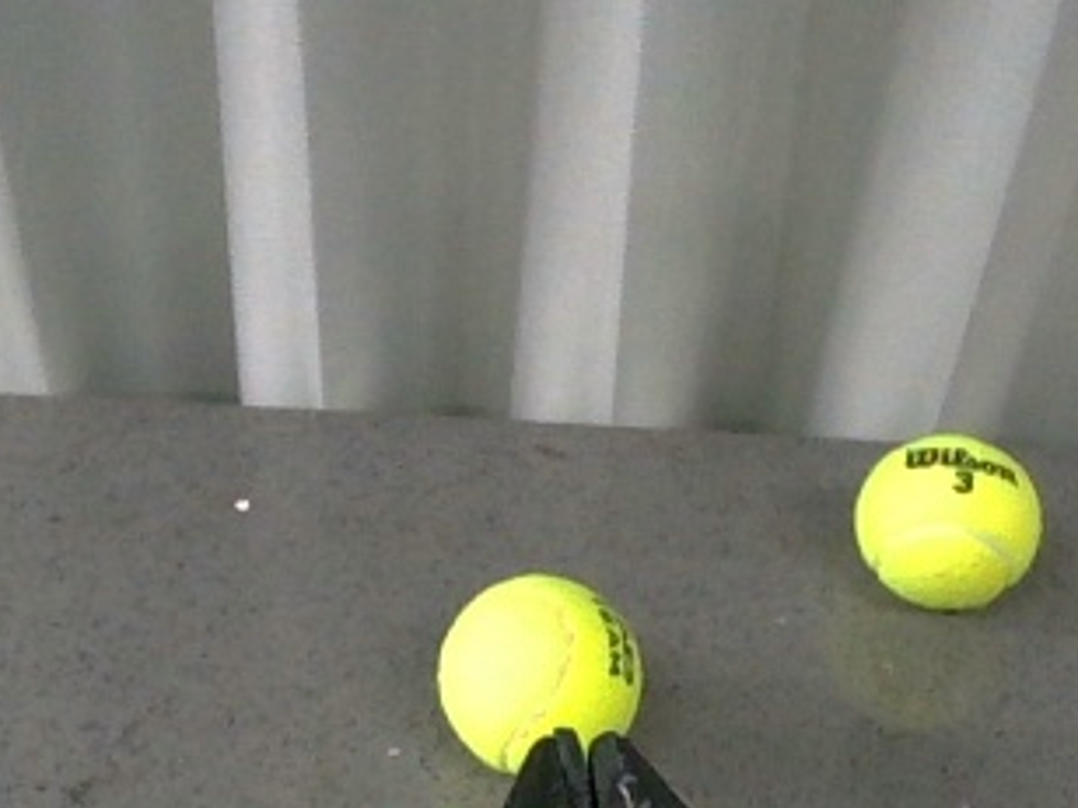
Q1. Is the ball @ x=946, y=519's width under 36 millimetres? True or false?
A1. False

Q2. the depth at the ball @ x=946, y=519 (millimetres)?
A2. 526 millimetres

